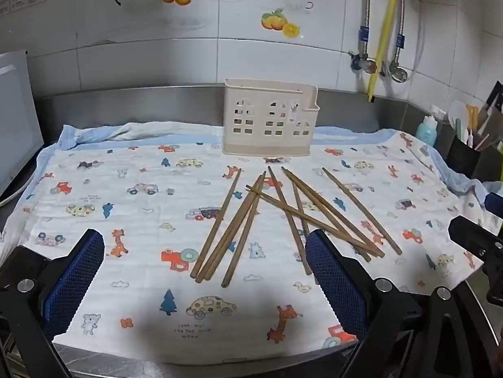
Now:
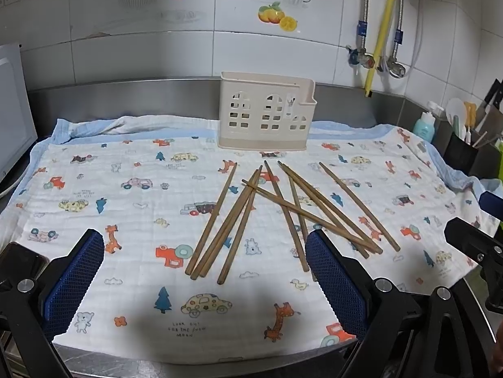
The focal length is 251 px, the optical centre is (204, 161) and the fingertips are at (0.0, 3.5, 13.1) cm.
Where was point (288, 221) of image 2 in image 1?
[291, 226]
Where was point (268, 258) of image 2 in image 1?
[272, 261]
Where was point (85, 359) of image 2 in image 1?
[91, 360]
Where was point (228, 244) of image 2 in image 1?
[233, 248]
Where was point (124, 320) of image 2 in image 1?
[130, 322]
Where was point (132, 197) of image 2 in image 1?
[138, 202]
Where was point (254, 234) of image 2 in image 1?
[258, 238]
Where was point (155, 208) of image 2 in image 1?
[160, 213]
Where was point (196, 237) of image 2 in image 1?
[201, 241]
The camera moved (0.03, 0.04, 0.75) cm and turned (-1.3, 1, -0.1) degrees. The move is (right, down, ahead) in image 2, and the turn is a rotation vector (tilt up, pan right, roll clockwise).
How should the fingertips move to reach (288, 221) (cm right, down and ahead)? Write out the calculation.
Same point in image 1: (291, 226)
Lens distortion: small
Without the rotation = (291, 226) rotated by (1.3, -1, 0.1) degrees = (286, 220)
Parallax in x = 286 - 288 = -2 px, too small to triangulate
Estimated depth ≈ 33.3 cm
Right of the camera ≈ 11.8 cm
Down from the camera ≈ 8.5 cm
From the fingertips = (right, down, depth) - fingertips = (11.8, 8.5, 33.3) - (0.0, 3.5, 13.1) = (11.8, 5.0, 20.2) cm
Would the fingertips close on that exact spot? no
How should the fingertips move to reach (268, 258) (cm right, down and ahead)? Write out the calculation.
Same point in image 1: (272, 261)
Lens distortion: too large to triangulate
Estimated depth ≈ 28.4 cm
Right of the camera ≈ 7.8 cm
Down from the camera ≈ 11.9 cm
From the fingertips = (right, down, depth) - fingertips = (7.8, 11.9, 28.4) - (0.0, 3.5, 13.1) = (7.8, 8.4, 15.3) cm
Would the fingertips close on that exact spot? no
